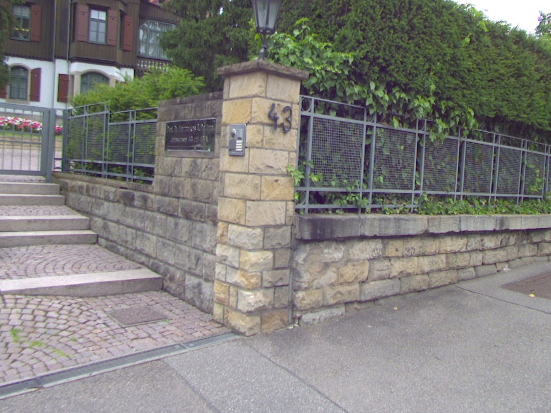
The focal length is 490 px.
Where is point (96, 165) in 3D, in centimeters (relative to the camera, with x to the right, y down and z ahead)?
(-271, -60, 746)

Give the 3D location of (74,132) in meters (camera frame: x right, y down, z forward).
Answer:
(-3.27, -1.16, 7.98)

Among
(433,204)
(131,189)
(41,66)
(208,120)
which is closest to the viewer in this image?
(208,120)

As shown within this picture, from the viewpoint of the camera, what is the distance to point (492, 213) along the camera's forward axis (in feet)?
20.1

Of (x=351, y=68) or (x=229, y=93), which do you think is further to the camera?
(x=351, y=68)

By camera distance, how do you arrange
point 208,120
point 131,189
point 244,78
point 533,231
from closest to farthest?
point 244,78 < point 208,120 < point 131,189 < point 533,231

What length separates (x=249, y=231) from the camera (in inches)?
157

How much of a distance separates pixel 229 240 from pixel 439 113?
115 inches

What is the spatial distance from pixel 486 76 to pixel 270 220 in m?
3.57

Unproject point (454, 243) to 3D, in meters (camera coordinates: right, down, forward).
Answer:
(2.07, 0.41, 5.71)

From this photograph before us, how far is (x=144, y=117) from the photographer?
235 inches

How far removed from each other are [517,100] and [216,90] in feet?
13.8

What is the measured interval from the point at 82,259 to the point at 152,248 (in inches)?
32.4

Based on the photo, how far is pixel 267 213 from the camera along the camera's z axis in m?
4.02

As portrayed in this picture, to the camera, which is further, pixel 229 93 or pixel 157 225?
pixel 157 225

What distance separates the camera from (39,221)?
21.3ft

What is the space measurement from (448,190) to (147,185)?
11.4 feet

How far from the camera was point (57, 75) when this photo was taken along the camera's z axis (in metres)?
29.3

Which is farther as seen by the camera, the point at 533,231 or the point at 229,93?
the point at 533,231

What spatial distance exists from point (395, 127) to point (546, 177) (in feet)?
12.5

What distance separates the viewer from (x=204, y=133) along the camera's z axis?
4555mm

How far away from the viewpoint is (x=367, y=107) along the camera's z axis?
485cm

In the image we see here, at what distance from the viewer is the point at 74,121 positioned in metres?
8.02
